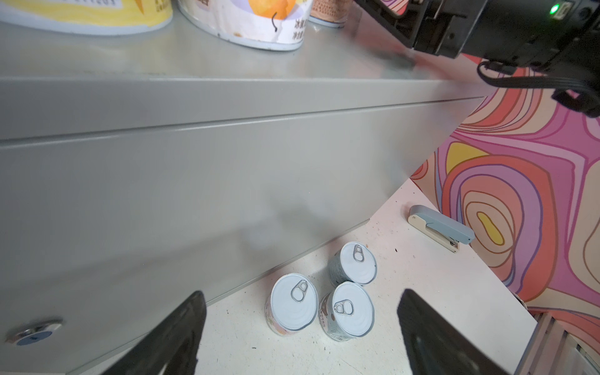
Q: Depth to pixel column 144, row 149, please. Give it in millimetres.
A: Roughly 91 millimetres from the viewpoint.
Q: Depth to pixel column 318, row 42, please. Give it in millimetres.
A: Roughly 147 millimetres from the viewpoint.
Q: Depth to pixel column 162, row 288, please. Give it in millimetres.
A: Roughly 205 millimetres from the viewpoint.
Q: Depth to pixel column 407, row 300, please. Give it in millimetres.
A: Roughly 85 millimetres from the viewpoint.
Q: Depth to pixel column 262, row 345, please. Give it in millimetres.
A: Roughly 322 millimetres from the viewpoint.
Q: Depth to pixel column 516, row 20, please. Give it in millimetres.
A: Roughly 130 millimetres from the viewpoint.
